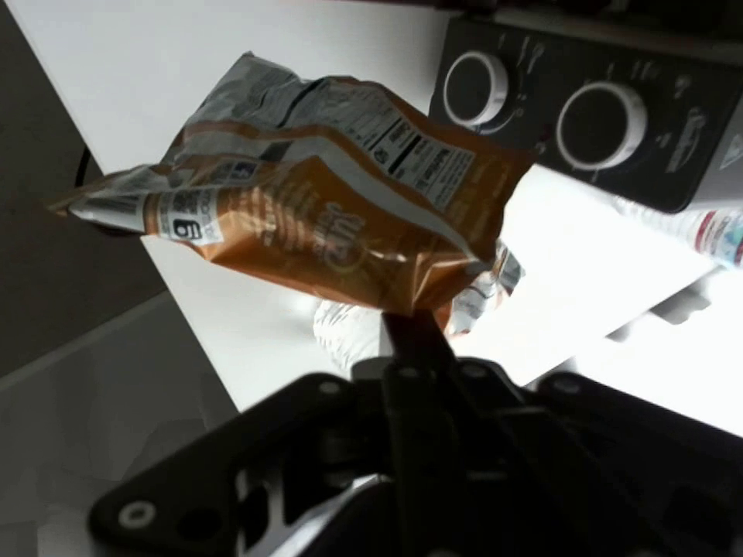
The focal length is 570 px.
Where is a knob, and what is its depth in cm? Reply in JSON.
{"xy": [604, 113], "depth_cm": 28.8}
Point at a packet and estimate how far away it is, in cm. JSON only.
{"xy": [336, 196], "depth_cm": 15.3}
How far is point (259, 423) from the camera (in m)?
0.107
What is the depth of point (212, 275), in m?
0.429
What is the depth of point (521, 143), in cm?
34.9
